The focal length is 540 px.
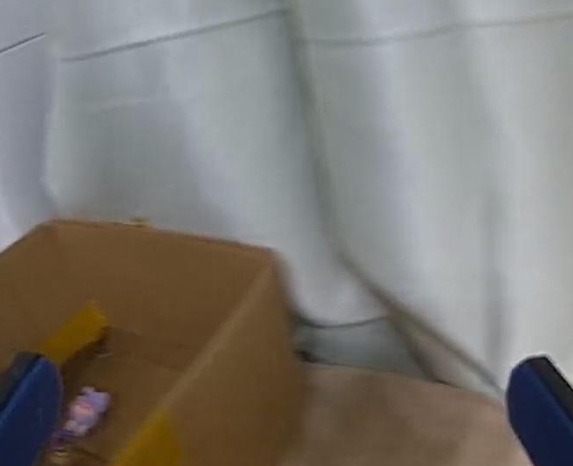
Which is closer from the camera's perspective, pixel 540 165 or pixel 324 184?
pixel 540 165

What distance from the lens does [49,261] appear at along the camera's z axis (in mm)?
427

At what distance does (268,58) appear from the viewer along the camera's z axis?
29.1cm

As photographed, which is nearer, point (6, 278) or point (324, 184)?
point (324, 184)

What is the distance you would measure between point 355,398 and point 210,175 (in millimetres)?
217

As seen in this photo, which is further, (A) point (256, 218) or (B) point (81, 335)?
(B) point (81, 335)

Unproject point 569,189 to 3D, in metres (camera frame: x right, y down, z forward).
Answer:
(0.162, -0.023, 0.279)

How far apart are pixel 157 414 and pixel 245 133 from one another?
0.561 feet

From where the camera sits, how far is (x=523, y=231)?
30.0 cm

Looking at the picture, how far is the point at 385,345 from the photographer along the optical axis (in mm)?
445

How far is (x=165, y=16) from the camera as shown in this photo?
0.910 feet

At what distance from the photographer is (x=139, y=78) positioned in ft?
0.999

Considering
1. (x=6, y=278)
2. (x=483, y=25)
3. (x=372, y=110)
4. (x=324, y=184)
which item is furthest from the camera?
(x=6, y=278)

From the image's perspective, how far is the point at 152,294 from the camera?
417 millimetres

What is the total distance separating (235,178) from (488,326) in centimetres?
19.5

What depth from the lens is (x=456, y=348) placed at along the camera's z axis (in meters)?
0.362

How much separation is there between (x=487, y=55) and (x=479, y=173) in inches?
2.66

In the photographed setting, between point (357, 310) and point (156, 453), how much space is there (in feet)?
0.700

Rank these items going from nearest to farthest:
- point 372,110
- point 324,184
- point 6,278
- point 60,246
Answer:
point 372,110 → point 324,184 → point 6,278 → point 60,246

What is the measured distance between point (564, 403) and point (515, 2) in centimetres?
21.1

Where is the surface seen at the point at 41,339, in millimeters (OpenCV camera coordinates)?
(-203, 90, 411)

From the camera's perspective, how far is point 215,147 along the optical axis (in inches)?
12.97

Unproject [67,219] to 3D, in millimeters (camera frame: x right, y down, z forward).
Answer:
(-188, -10, 437)
